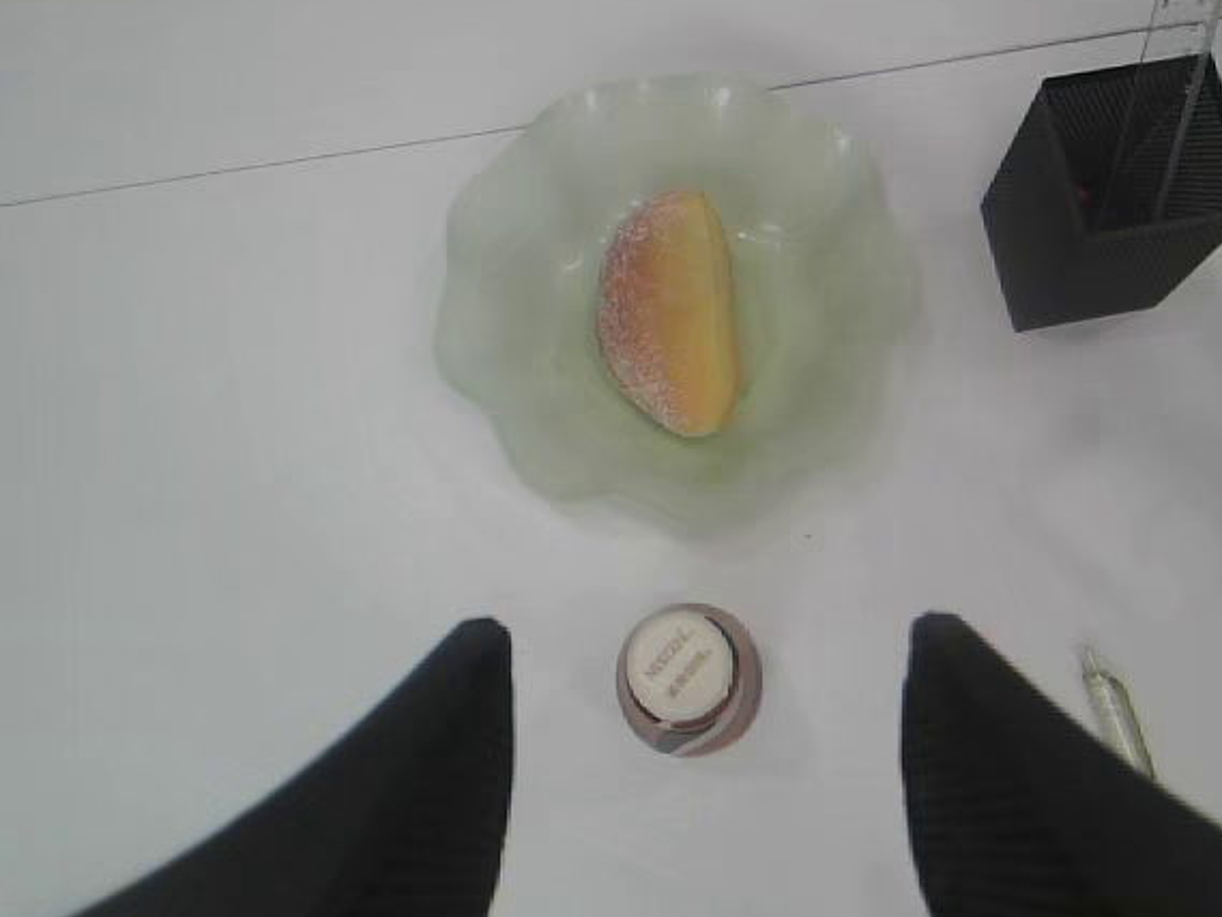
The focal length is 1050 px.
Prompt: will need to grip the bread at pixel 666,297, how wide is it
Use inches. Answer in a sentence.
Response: The estimated width of the bread at pixel 666,297 is 2.5 in.

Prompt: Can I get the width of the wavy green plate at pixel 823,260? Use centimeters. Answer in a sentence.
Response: Measured across, the wavy green plate at pixel 823,260 comes to 20.9 cm.

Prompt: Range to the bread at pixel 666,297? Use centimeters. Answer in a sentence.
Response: The camera is separated from the bread at pixel 666,297 by 46.3 cm.

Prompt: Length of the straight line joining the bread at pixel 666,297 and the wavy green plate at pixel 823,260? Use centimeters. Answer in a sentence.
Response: distance from the bread at pixel 666,297 to the wavy green plate at pixel 823,260 is roughly 9.4 cm

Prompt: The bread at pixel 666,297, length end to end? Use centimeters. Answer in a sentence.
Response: The estimate for the length of the bread at pixel 666,297 is 10.9 cm.

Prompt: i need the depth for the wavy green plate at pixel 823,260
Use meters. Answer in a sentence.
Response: Looking through the camera, the wavy green plate at pixel 823,260 is about 0.514 m away.

